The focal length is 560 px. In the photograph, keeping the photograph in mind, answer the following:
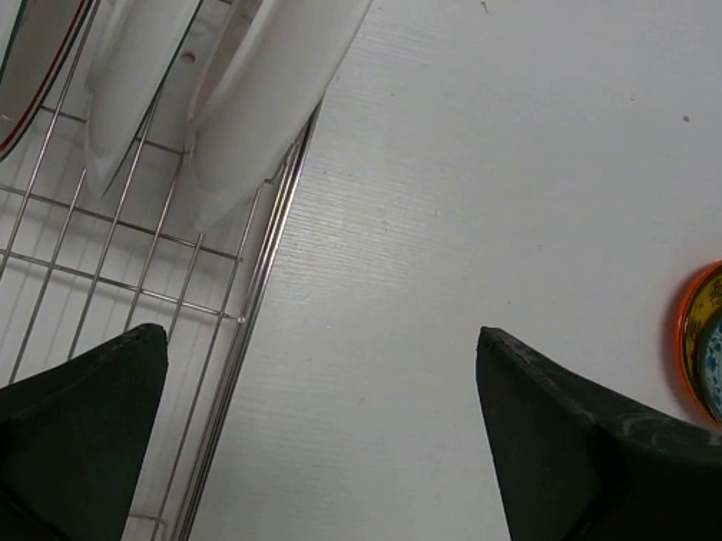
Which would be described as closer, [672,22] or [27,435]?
[27,435]

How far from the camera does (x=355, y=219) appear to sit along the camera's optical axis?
0.414 m

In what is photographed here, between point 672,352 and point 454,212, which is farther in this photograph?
point 672,352

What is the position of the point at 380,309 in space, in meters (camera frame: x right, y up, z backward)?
(0.014, -0.029, -0.413)

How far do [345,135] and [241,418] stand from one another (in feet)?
0.712

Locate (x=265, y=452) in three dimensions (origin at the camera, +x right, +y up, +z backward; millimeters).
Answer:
(-66, -126, -384)

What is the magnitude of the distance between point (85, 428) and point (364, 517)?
334mm

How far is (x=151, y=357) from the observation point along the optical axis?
0.137m

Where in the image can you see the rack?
(249, 314)

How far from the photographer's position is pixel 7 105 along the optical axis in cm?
21.8

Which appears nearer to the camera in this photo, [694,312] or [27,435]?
[27,435]

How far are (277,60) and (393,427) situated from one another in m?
0.287

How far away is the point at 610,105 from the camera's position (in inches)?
18.83

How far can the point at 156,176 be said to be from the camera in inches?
14.54

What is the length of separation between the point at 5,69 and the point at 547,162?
1.258 ft

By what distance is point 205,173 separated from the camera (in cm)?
23.0

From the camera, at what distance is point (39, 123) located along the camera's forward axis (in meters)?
0.356

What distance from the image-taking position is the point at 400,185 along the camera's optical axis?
425 millimetres
